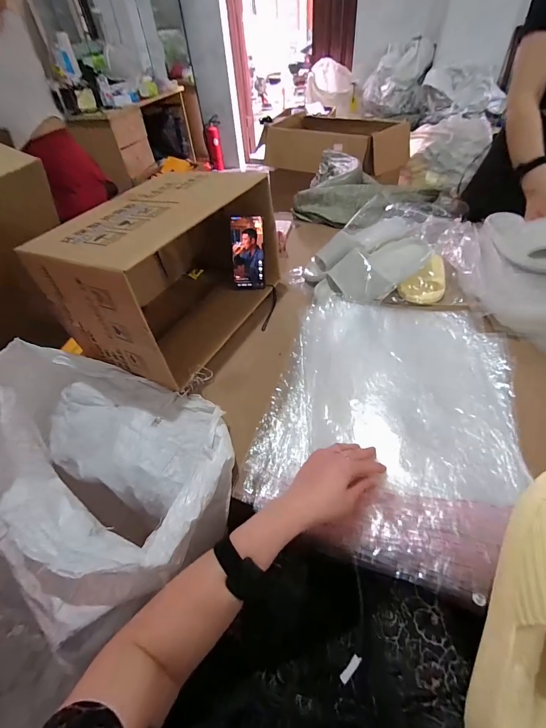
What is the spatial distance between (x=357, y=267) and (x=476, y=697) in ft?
2.17

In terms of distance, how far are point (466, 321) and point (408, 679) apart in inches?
22.22

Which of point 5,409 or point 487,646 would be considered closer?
point 487,646

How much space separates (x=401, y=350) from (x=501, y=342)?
0.18 m

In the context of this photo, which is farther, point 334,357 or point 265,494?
point 334,357

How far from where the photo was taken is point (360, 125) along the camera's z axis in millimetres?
2073

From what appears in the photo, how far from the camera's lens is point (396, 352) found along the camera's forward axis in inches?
23.77

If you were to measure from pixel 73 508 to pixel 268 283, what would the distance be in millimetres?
584

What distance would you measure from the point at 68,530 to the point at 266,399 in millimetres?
356

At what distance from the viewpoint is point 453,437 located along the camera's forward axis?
486 millimetres

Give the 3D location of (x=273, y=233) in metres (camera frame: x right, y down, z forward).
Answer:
(0.001, -0.299, 0.752)

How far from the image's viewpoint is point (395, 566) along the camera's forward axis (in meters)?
0.41

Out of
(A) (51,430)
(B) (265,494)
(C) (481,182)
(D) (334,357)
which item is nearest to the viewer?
(B) (265,494)

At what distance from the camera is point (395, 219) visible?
2.800 feet

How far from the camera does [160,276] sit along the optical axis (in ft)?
2.75

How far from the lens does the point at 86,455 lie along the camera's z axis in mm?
575

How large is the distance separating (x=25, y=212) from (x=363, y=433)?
0.87 m

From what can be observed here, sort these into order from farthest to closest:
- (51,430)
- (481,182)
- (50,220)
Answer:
(481,182), (50,220), (51,430)

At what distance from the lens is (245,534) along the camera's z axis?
1.194 ft

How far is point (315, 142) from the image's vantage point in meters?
2.21

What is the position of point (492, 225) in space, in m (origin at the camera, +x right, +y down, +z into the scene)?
(0.589, -0.372, 0.879)

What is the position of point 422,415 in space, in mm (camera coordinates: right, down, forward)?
(236, 81, 516)

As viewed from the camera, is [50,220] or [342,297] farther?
[50,220]
